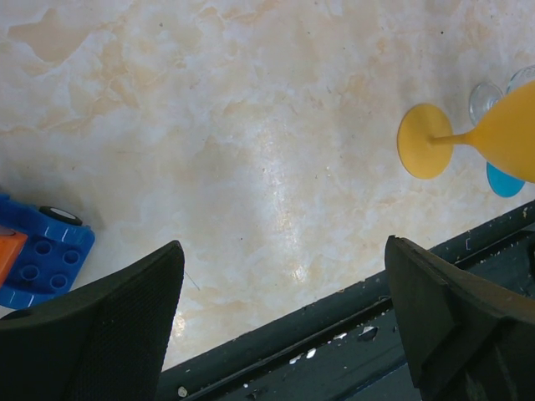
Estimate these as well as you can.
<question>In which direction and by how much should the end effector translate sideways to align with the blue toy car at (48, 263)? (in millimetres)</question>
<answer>145 mm to the left</answer>
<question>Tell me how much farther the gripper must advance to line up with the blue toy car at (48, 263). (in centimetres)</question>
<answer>2.8 cm</answer>
